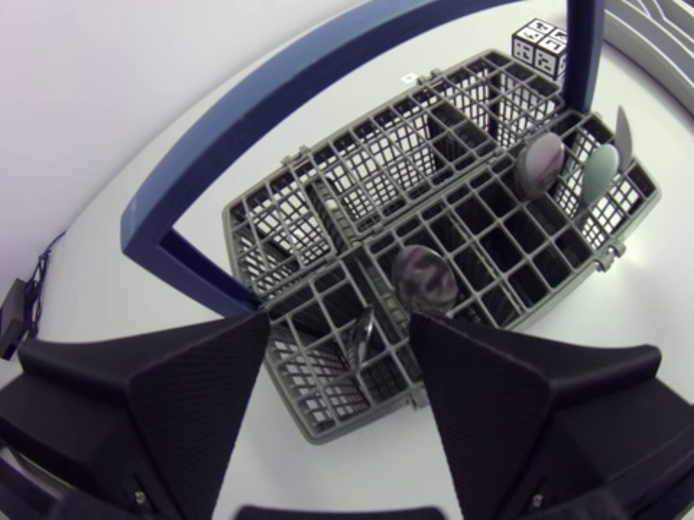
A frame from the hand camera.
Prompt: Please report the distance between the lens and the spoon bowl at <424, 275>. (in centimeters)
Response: 12.3 cm

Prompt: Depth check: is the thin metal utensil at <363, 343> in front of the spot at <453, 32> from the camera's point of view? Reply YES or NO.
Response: YES

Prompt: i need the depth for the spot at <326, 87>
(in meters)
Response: 0.071 m

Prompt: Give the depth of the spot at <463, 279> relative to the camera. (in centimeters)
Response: 13.5 cm

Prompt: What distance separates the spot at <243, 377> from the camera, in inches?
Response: 3.4 in

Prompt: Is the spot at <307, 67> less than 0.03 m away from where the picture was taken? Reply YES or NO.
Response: NO

